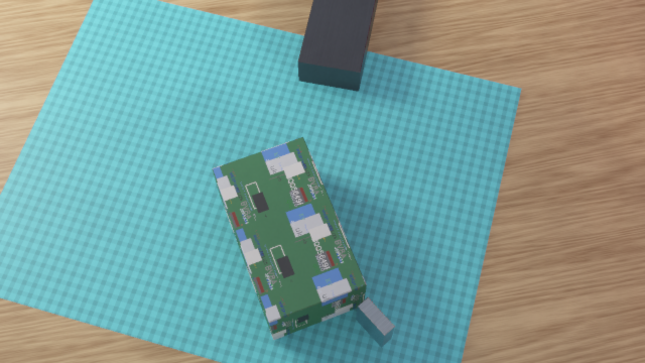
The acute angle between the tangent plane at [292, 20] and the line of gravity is 90°.
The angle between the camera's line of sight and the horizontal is 66°.
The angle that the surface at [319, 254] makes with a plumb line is 90°.
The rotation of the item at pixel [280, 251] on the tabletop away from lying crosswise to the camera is 69°.
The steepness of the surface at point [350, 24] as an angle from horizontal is 0°.
